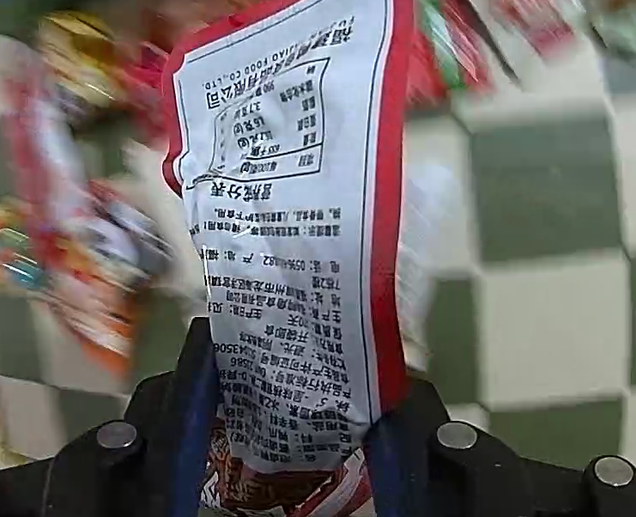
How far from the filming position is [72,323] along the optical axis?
376mm

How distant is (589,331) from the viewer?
26.2cm

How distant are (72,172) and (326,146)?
33.0 cm

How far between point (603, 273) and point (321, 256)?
22.8cm

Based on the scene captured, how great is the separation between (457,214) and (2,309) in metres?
0.385

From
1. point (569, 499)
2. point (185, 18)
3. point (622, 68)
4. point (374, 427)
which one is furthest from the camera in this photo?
point (185, 18)

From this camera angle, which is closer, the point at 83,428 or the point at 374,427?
the point at 374,427

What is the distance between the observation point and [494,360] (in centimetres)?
28.1

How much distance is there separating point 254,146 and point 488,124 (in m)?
0.209

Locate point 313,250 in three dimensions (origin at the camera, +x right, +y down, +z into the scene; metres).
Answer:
(-0.001, -0.001, 0.089)

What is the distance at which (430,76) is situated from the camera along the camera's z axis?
27.5 centimetres

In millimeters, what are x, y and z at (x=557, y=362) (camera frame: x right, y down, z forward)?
(132, 60, 270)

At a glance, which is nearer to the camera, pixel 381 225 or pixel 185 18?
pixel 381 225

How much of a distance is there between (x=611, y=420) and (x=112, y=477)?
28.3cm

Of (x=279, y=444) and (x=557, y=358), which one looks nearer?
(x=279, y=444)

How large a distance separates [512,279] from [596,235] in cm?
5.2

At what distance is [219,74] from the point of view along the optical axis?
0.103 metres

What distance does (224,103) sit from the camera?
3.96 inches

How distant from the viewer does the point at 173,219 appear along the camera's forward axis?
0.335 m

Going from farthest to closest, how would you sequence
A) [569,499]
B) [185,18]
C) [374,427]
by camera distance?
[185,18]
[374,427]
[569,499]

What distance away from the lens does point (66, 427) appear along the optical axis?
1.300 feet

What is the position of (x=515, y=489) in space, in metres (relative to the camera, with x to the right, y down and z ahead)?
(0.028, 0.033, 0.066)

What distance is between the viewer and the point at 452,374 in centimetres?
29.0
